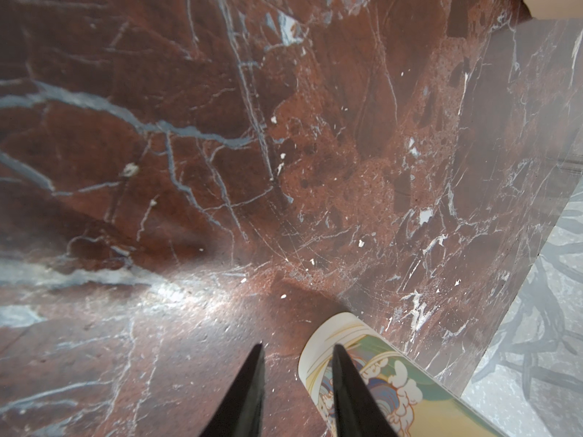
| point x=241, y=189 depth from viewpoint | 4 in |
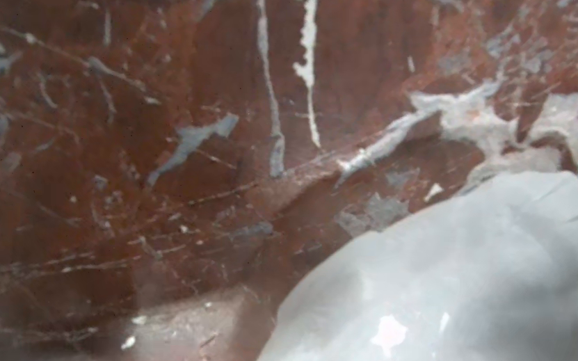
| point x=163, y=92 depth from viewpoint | 4 in |
